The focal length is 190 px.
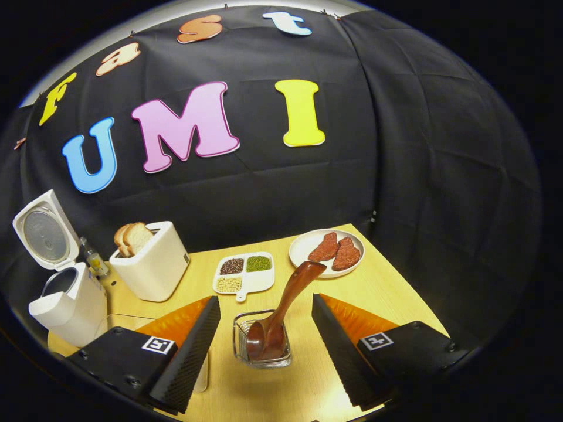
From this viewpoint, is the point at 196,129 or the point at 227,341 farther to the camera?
the point at 196,129

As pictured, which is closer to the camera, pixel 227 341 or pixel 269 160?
pixel 227 341

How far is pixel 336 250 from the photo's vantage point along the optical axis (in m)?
0.469

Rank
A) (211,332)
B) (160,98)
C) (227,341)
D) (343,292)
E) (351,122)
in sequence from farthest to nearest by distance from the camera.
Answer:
(351,122) > (160,98) > (343,292) > (227,341) > (211,332)

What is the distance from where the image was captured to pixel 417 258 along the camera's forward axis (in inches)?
25.10

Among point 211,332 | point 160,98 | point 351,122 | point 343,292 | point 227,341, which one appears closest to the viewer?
point 211,332

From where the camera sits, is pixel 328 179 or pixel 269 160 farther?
pixel 328 179

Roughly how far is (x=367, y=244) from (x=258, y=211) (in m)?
0.395

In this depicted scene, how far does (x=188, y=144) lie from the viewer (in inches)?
20.75

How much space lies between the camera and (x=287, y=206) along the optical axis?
0.698 metres

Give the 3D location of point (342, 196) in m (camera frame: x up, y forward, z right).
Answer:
(0.070, 0.747, 0.255)

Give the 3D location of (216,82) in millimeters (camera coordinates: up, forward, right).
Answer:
(499, 465, -204)

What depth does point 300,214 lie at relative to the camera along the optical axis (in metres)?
0.727

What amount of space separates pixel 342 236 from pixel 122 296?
0.706 metres

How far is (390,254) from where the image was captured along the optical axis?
2.561 feet

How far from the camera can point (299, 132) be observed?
1.986 feet

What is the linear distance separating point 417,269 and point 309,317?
2.158 ft

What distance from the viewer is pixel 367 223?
2.771ft

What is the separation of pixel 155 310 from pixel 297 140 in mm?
730

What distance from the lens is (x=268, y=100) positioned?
538mm

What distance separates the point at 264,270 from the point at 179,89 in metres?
0.707

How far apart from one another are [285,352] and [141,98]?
2.799ft

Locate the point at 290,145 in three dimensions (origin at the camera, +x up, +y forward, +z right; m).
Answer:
(0.257, 0.616, 0.033)
